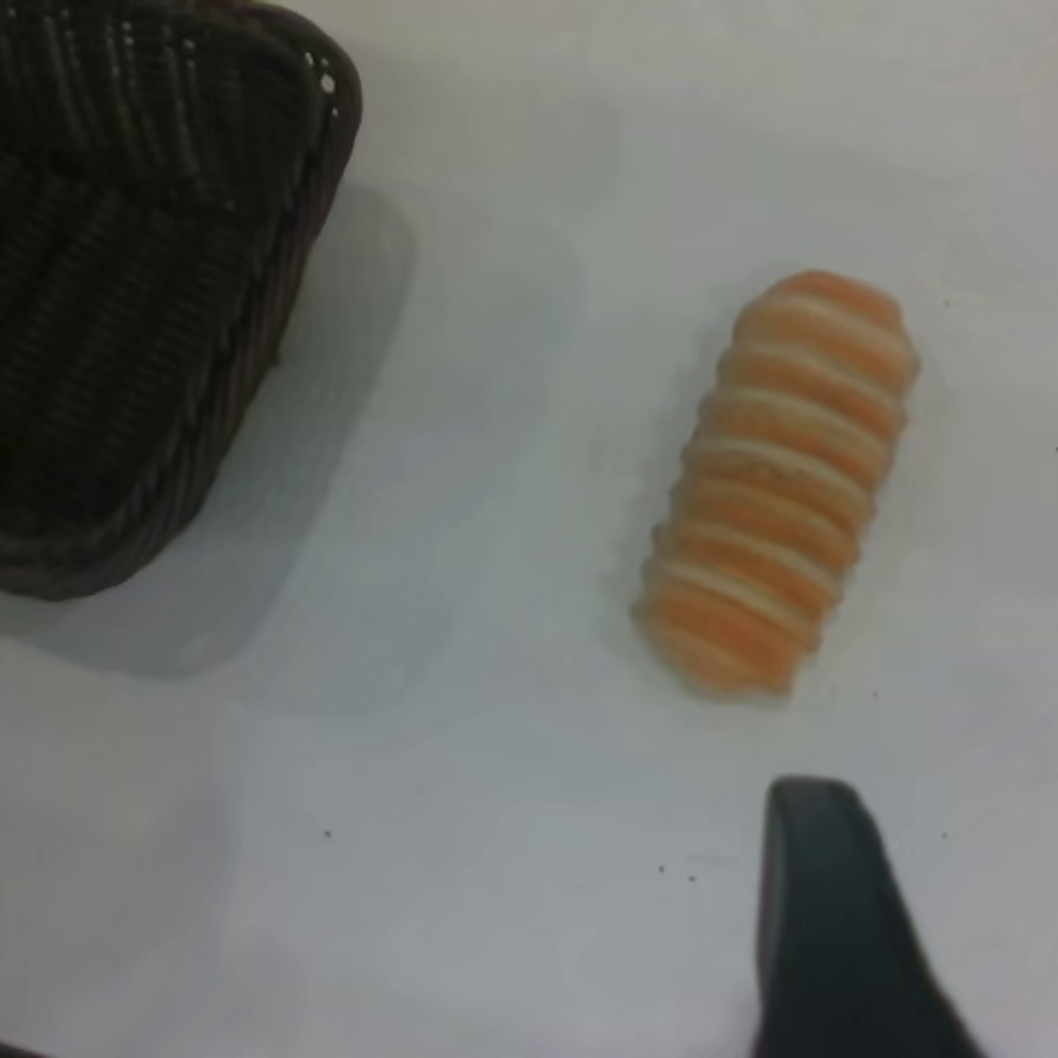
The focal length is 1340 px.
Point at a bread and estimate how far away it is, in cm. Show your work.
Pixel: (781, 514)
Endpoints: (703, 693), (850, 280)
Span in the image = sqrt((850 - 703)^2 + (693 - 280)^2) = 438 px
Real span: about 14.6 cm
Depth = focal length * real span / span in the image = 1340 * 14.6 / 438 = 44.7 cm
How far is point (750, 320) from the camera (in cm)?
44.2
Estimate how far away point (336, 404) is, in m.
0.484
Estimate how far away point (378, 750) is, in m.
0.438
